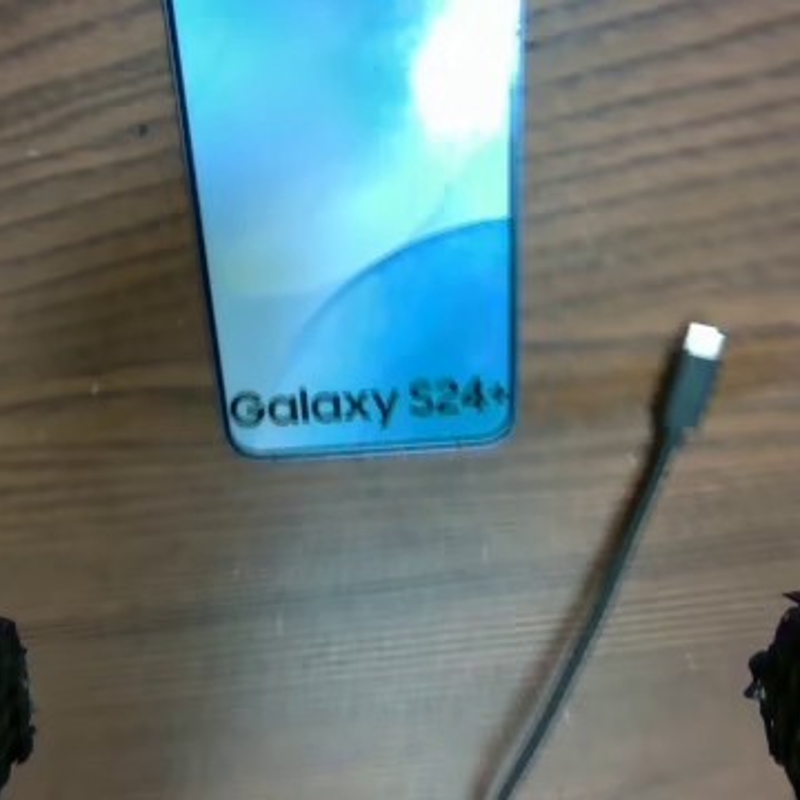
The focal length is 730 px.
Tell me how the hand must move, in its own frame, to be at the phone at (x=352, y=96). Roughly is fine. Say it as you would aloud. left: zero centimetres, up: six centimetres, forward: ten centimetres
